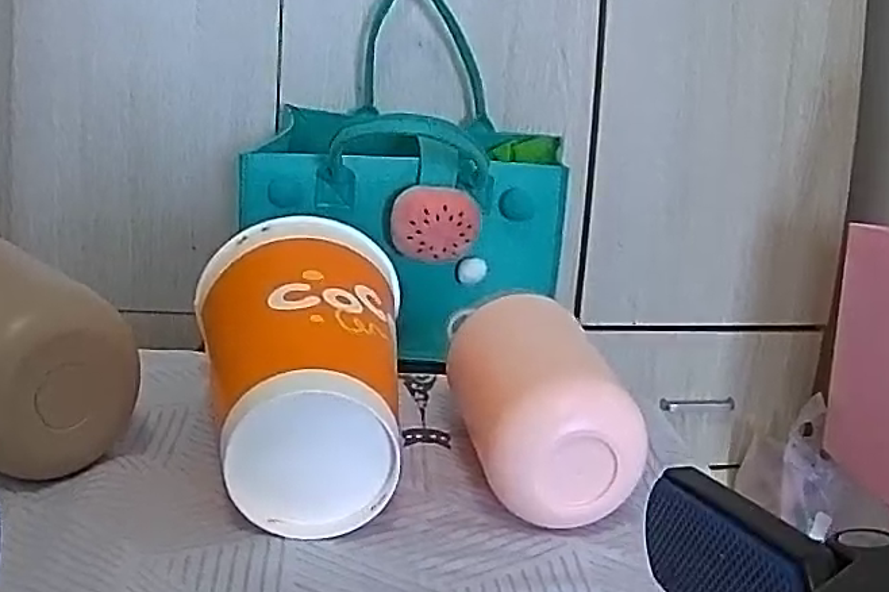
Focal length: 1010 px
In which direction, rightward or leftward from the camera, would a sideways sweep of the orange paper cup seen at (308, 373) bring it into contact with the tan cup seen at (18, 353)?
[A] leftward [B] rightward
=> A
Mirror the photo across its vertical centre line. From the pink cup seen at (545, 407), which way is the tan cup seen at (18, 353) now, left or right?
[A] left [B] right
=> B
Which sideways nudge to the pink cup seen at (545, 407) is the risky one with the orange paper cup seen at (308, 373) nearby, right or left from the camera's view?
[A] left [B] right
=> A
